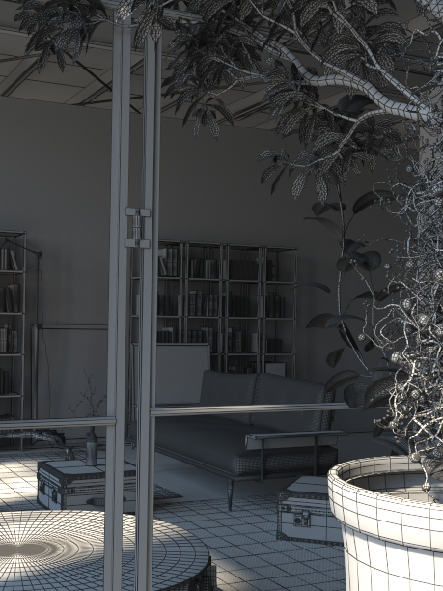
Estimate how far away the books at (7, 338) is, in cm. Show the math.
Opposite edges: (6, 324), (8, 353)
True size ~ 30.0 cm
Size in pixels = sqrt((8 - 6)**2 + (353 - 324)**2) = 29 px
Focal length ~ 860 px
Depth = focal length * true size / size in pixels = 860 * 30.0 / 29 = 889.7 cm
